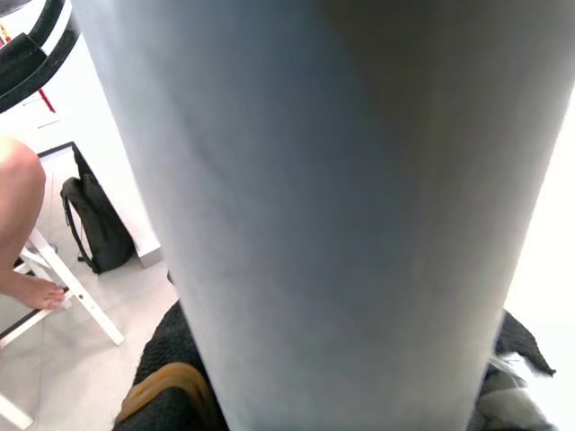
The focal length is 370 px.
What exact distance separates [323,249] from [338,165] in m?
0.012

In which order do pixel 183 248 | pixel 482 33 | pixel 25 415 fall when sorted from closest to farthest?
pixel 482 33
pixel 183 248
pixel 25 415

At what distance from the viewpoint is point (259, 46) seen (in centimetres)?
4.1

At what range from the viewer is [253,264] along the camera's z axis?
0.174ft

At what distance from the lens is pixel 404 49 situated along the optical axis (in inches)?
1.54

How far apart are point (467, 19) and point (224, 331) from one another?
0.183 ft

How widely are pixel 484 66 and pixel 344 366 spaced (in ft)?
0.153

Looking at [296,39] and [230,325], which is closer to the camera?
[296,39]

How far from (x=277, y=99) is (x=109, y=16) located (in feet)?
0.085

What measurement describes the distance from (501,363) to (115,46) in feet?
0.271

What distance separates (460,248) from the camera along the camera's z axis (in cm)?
5.1

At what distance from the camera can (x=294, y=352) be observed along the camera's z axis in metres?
0.058

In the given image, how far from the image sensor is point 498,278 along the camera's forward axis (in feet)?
0.192

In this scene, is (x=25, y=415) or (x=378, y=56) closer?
(x=378, y=56)

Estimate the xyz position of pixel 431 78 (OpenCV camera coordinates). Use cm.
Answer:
(1.6, -1.5, 4.0)

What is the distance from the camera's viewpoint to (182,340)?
69 millimetres

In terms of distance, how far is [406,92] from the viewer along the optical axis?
4.1cm

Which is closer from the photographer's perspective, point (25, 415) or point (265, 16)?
point (265, 16)

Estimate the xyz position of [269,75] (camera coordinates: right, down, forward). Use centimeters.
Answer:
(-0.2, -1.6, 4.2)

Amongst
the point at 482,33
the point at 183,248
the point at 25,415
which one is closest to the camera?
the point at 482,33

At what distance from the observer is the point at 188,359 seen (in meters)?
0.067

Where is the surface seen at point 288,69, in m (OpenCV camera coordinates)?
(0.000, -0.016, 0.042)
